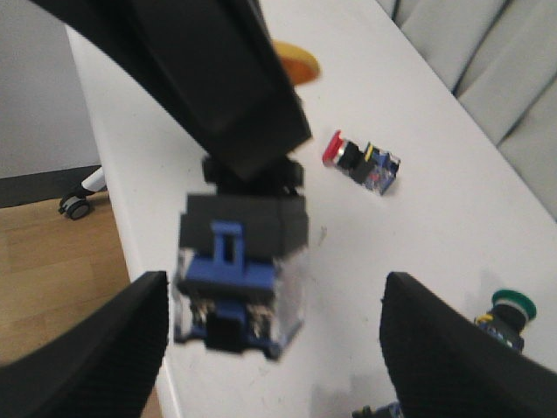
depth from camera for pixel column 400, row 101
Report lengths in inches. 22.6 in
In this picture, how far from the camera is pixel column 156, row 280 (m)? 0.104 m
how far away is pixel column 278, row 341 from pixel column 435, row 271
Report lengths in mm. 337 mm
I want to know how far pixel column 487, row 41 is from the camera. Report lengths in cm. 55.5 cm
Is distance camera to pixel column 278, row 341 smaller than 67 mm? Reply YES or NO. NO
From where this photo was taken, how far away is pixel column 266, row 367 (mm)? 334 mm
